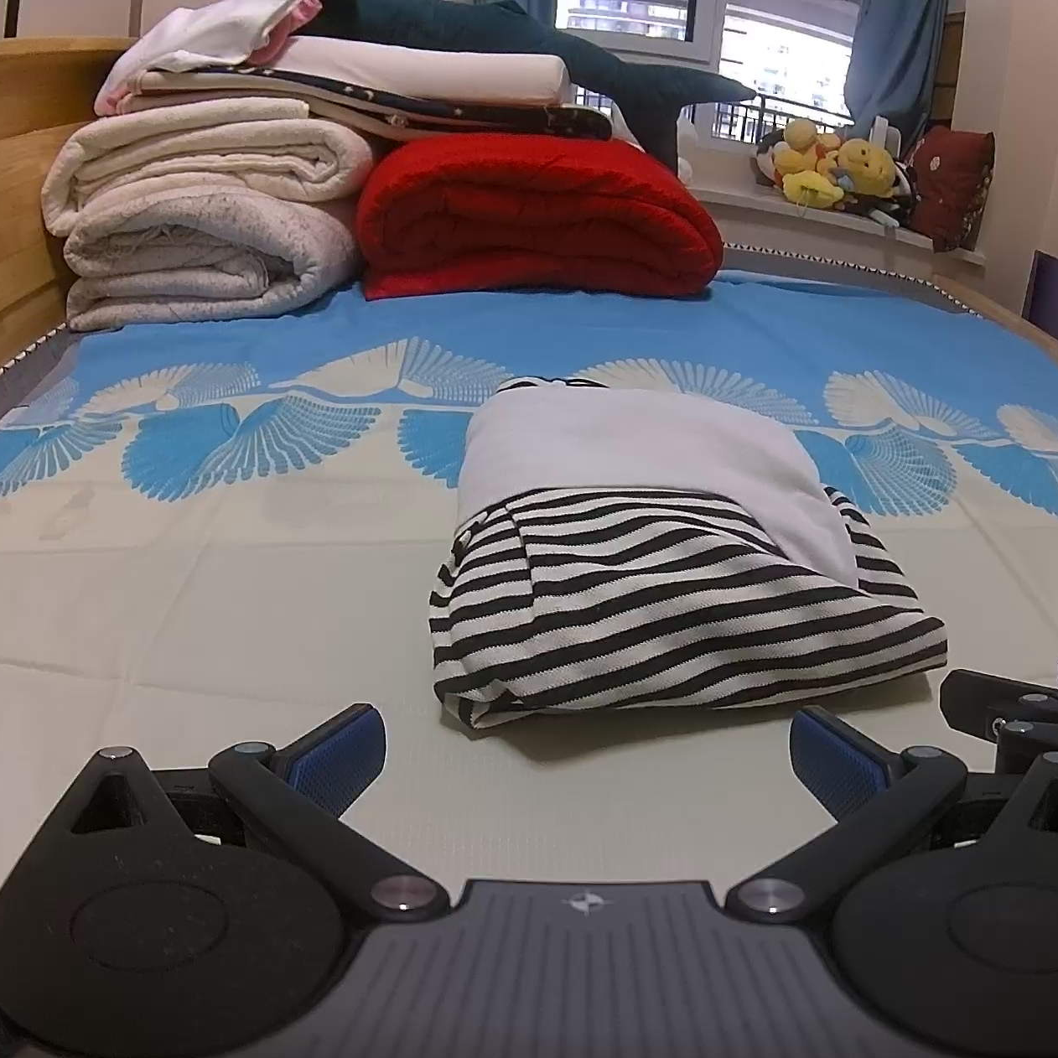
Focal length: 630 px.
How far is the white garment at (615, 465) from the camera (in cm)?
41.9
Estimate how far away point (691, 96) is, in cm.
85.4
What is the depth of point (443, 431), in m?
0.53
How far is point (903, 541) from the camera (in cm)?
45.7
